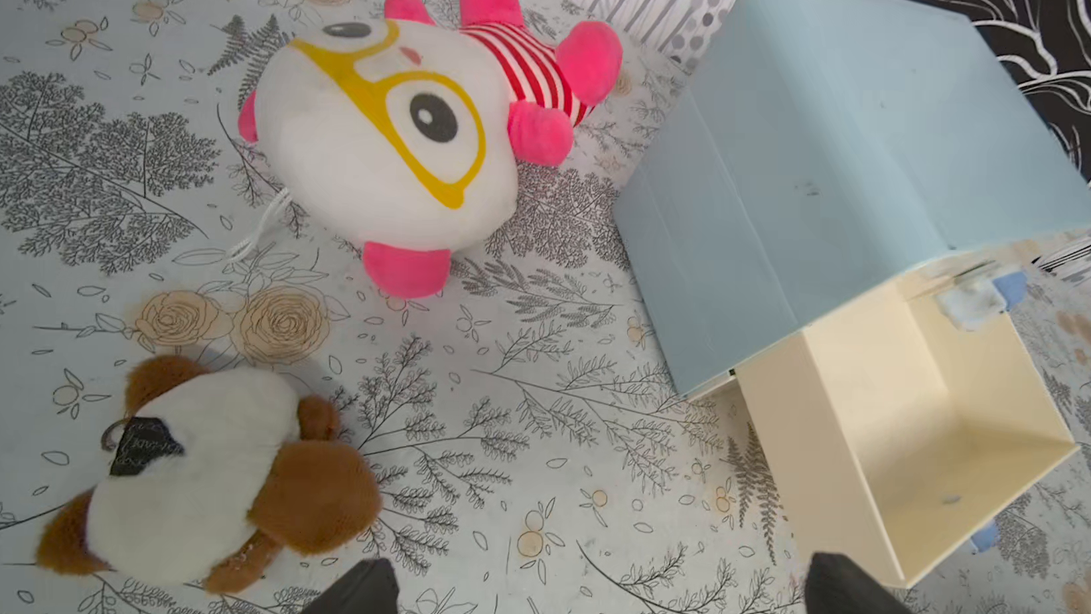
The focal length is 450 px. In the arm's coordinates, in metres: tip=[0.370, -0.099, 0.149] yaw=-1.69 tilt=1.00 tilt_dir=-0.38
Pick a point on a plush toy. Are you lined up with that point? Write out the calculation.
Plush toy: at (235, 477)
Going straight down, the gripper lands at: (485, 572)
Offset right in the picture ≈ -0.099 m
Offset up in the picture ≈ 0.029 m
Picture right, in the arm's axes = (cos(yaw), sin(yaw)) = (cos(-1.69), sin(-1.69)) = (-0.119, -0.993)
Picture up, in the arm's axes = (-sin(yaw), cos(yaw)) = (0.993, -0.119)
Move = offset right × picture right + offset up × picture up = -0.099 × (-0.119, -0.993) + 0.029 × (0.993, -0.119) = (0.041, 0.095) m
New position = tip + move = (0.370, -0.099) + (0.041, 0.095) = (0.411, -0.004) m
Length of the move = √(0.041² + 0.095²) = 0.103 m
Lined up (within 0.02 m)? 0.103 ≥ 0.02, so no
